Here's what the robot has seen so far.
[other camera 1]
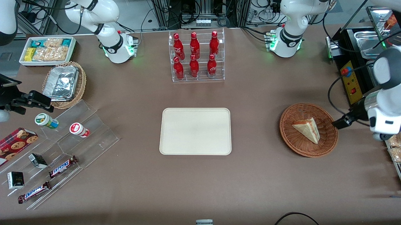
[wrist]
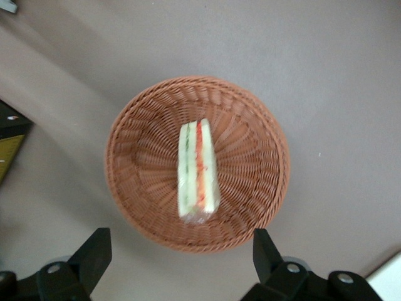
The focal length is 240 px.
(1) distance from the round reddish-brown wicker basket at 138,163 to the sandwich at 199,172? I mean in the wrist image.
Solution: ~143 mm.
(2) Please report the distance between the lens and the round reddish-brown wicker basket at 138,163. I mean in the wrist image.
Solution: ~431 mm.
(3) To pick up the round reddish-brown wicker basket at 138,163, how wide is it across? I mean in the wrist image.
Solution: ~288 mm.
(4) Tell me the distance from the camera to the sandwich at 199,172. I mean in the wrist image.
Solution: ~338 mm.
